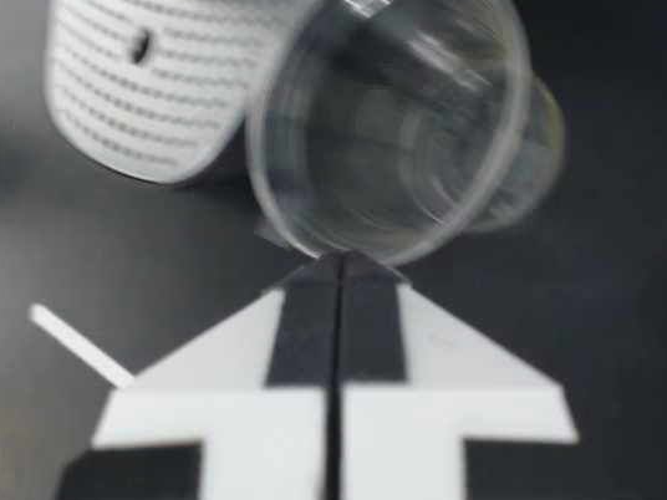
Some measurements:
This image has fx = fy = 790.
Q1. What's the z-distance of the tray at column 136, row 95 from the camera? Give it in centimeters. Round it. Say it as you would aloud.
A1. thirty-six centimetres

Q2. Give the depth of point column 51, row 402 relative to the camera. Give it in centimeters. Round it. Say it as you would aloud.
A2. forty-two centimetres

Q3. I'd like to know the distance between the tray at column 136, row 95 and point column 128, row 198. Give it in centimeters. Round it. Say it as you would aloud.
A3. six centimetres

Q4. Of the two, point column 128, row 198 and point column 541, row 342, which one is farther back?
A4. point column 128, row 198

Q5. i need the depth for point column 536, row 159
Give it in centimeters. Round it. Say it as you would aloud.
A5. twenty-six centimetres

